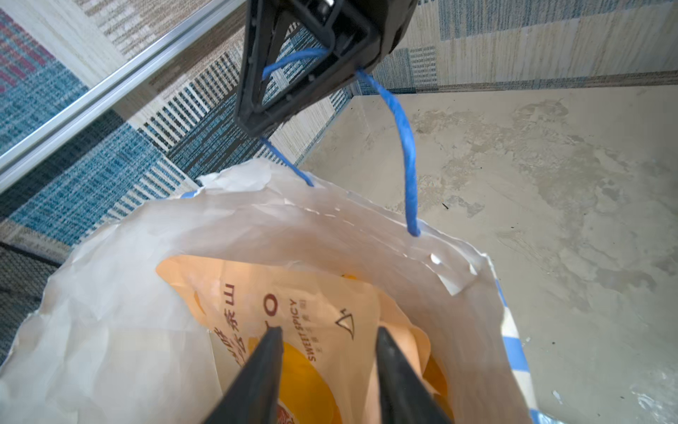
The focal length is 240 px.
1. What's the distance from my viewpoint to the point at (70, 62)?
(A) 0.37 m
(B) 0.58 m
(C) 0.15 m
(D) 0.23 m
A
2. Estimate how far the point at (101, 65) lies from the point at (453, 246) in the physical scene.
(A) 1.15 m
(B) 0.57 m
B
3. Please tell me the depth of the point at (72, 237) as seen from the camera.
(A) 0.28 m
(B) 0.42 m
B
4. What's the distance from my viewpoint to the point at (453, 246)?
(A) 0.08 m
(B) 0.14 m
B
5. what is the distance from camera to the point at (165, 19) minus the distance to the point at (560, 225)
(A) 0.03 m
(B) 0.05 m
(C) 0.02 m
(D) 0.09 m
D
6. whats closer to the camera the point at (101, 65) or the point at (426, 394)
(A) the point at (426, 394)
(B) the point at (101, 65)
A
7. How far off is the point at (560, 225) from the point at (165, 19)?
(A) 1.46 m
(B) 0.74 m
B
